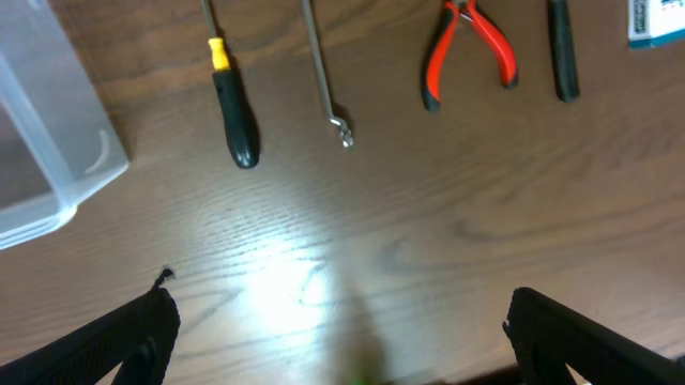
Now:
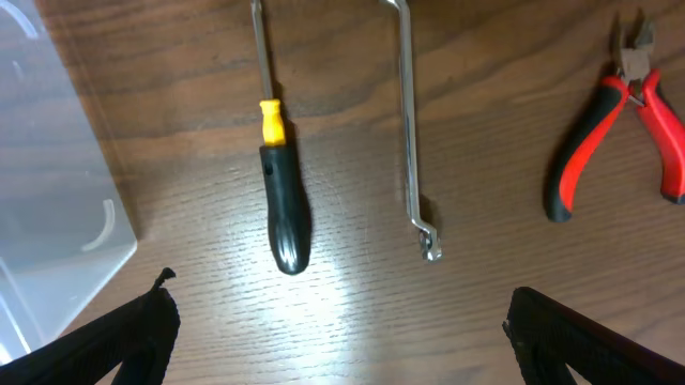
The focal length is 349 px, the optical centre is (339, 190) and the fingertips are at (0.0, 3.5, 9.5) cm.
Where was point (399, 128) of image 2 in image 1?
[310, 53]
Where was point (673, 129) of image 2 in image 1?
[495, 36]
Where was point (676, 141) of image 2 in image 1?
[499, 45]
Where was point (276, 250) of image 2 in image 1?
[233, 152]
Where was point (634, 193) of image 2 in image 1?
[483, 85]
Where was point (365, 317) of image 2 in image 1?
[310, 206]
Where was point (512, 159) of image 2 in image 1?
[394, 69]
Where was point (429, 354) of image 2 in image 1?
[363, 232]
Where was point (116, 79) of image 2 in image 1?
[100, 35]
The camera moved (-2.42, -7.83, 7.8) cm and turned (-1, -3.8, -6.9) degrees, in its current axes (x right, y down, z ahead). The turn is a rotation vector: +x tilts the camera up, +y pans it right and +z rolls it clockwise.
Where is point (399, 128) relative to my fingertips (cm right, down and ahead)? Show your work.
Same point in image 1: (310, 53)
Lens distortion: small
Corrected for the turn = (310, 53) rotated by (1, 3.8, 6.9) degrees = (350, 45)
Shift in y = 45 − 128 = -83 px
Pixels from centre = 45 − 190 = -145 px
Depth = (focal length × move down − pixels from centre × move ahead) ÷ shift = (349 × (-7.83) − (-145) × 7.8) ÷ (-83) = (-2732.67 − (-1131)) ÷ (-83) = -1601.67 ÷ (-83) = 19.3 cm
Right of the camera = (x − centre x) × depth ÷ focal length = (399 − 339) × 19.3 ÷ 349 = 3.3 cm
Down from the camera = (y − centre y) × depth ÷ focal length = (128 − 190) × 19.3 ÷ 349 = -3.4 cm
Offset = (right, down, depth) − fingertips = (3.3, -3.4, 19.3) − (0.0, 3.5, 9.5) = (3.3, -6.9, 9.8) cm
Between the fingers? no
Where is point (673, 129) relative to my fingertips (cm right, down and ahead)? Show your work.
Same point in image 1: (495, 36)
Lens distortion: small
Corrected for the turn = (495, 36) rotated by (1, 3.8, 6.9) degrees = (544, 45)
Shift in x = 544 − 673 = -129 px
Pixels from centre = 544 − 339 = 205 px
Depth = (focal length × move right − pixels from centre × move ahead) ÷ shift = (349 × (-2.42) − 205 × 7.8) ÷ (-129) = (-844.58 − 1599) ÷ (-129) = -2443.58 ÷ (-129) = 18.9 cm
Right of the camera ≈ 18.4 cm
Down from the camera ≈ -3.3 cm
Offset = (right, down, depth) − fingertips = (18.4, -3.3, 18.9) − (0.0, 3.5, 9.5) = (18.4, -6.8, 9.4) cm
Between the fingers? no
